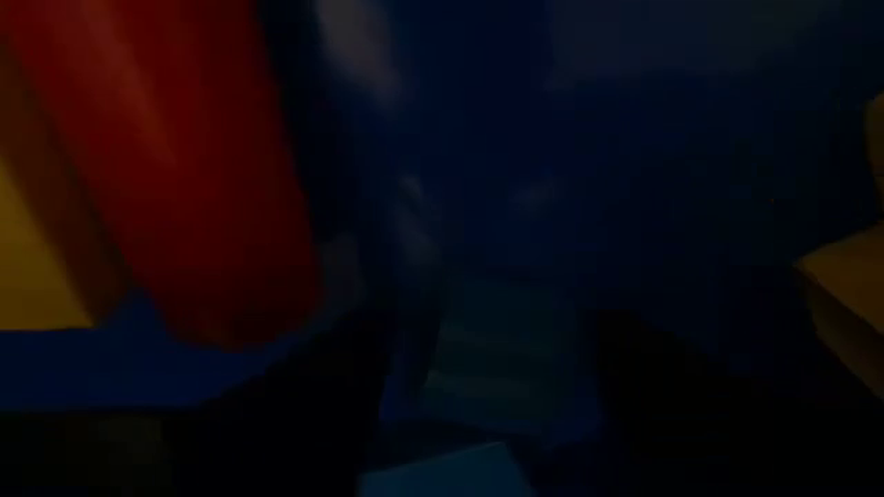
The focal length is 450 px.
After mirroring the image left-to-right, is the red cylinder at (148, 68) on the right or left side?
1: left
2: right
2
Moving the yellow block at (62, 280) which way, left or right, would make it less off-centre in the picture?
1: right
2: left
1
